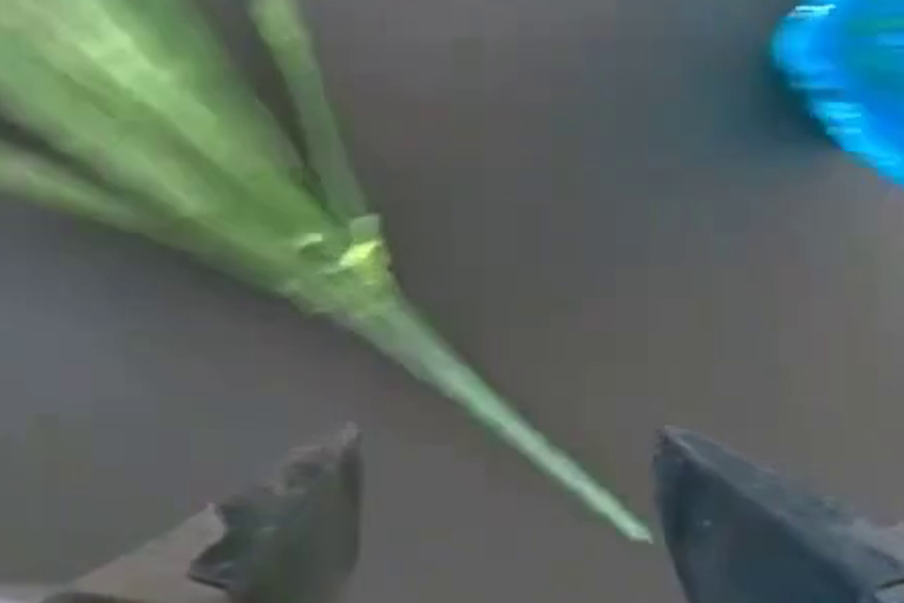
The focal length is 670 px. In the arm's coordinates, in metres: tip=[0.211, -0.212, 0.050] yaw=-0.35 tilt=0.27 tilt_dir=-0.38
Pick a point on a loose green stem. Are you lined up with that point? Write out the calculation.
Loose green stem: at (473, 401)
Where the gripper would land: (426, 332)
Offset right in the image ~ 0.013 m
Offset up in the image ~ -0.022 m
Image right, in the arm's axes = (cos(yaw), sin(yaw)) = (cos(-0.35), sin(-0.35)) = (0.939, -0.343)
Image up, in the arm's axes = (-sin(yaw), cos(yaw)) = (0.343, 0.939)
Move = offset right * image right + offset up * image up = 0.013 * (0.939, -0.343) + (-0.022) * (0.343, 0.939) = (0.005, -0.025) m
New position = tip + move = (0.211, -0.212) + (0.005, -0.025) = (0.216, -0.237) m
Length of the move = sqrt(0.005**2 + (-0.025)**2) = 0.025 m
Lined up (within 0.02 m)? 0.025 >= 0.02, so no
